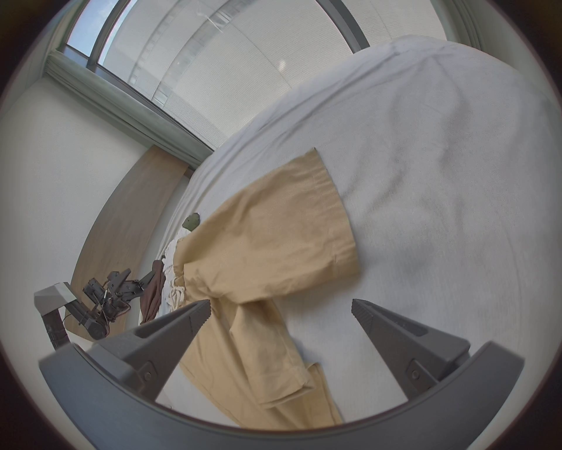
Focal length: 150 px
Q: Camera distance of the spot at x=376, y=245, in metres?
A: From where the picture was taken, the spot at x=376, y=245 is about 0.129 metres away.
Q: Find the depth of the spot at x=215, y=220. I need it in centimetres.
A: The camera is separated from the spot at x=215, y=220 by 30.9 centimetres.
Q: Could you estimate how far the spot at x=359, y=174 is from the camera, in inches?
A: The spot at x=359, y=174 sits 7.0 inches from the camera.
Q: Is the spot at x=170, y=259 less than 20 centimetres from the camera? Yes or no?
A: No
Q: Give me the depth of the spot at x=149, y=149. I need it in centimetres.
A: The distance from the camera to the spot at x=149, y=149 is 94.5 centimetres.
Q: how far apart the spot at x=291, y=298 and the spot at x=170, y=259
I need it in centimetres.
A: From the spot at x=291, y=298 to the spot at x=170, y=259 it is 45.2 centimetres.
